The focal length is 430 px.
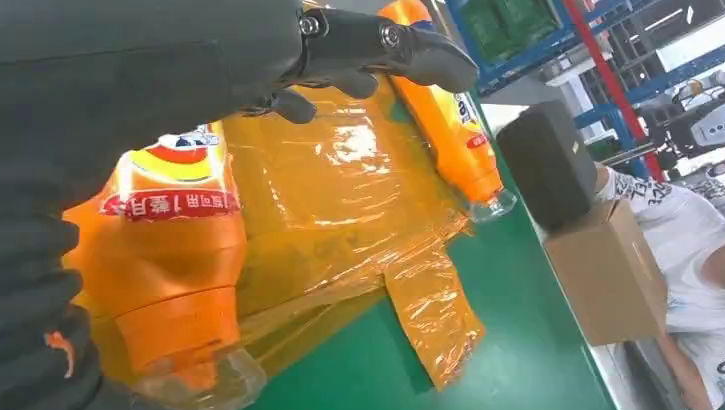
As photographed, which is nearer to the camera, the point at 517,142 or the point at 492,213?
the point at 492,213

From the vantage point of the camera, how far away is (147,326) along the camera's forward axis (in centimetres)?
19.8

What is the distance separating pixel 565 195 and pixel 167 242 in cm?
73.3

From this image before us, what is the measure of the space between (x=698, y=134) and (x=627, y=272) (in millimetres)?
2842

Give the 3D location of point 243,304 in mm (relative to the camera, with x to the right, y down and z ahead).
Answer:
(-79, 67, 290)

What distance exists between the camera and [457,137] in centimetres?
53.3

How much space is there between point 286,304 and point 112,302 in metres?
0.13

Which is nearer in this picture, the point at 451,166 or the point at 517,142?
the point at 451,166

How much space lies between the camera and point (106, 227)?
196 mm

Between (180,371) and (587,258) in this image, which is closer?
(180,371)

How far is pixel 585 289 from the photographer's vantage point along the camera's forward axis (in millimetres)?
764

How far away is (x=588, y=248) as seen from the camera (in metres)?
0.75

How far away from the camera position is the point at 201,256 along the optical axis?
212 mm

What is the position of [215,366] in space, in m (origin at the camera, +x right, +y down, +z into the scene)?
(-0.071, 0.078, 0.209)

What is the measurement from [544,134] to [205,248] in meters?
0.71

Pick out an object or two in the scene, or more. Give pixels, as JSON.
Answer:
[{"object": "white printed shirt", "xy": [693, 250]}]

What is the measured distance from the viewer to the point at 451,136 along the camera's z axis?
53.5 cm

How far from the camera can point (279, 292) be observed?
0.32 metres
